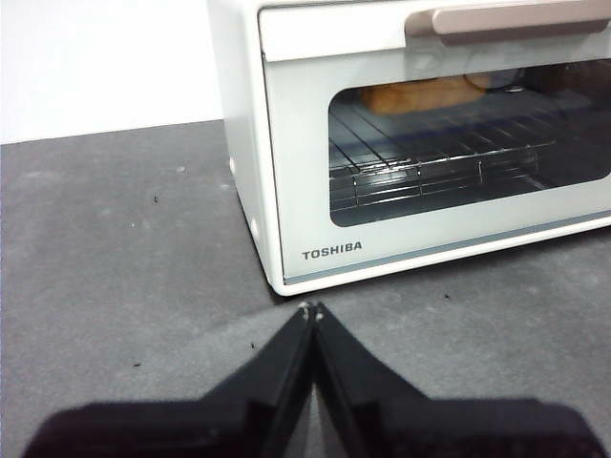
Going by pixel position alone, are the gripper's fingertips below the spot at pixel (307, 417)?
no
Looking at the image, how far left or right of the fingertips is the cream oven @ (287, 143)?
left: 15 mm
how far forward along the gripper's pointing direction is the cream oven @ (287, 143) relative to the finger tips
roughly 135 mm
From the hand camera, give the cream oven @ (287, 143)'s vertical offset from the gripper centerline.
up: 32 mm
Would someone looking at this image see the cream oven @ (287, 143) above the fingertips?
yes
